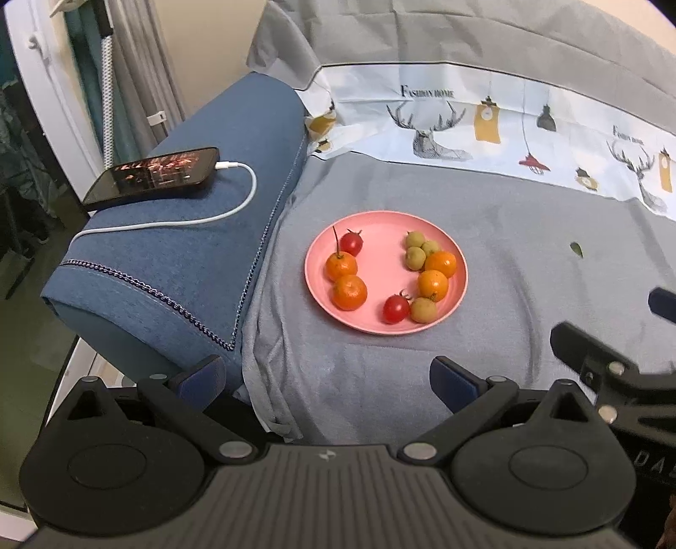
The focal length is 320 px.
- To find the phone in a copy of this photo flipped top-to-bottom, should you look on the left or right?
- left
- In Hebrew reading order, which of the phone or the red tomato at (350, 243) would be read first?
- the red tomato
